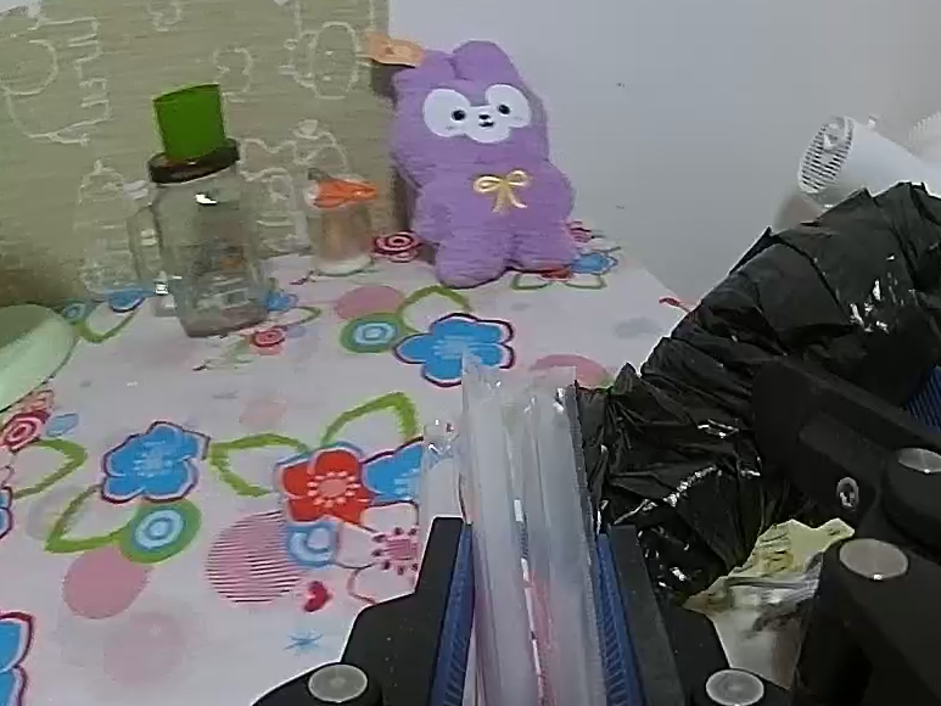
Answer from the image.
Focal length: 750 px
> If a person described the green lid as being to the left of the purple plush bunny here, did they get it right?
yes
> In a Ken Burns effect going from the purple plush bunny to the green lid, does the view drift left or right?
left
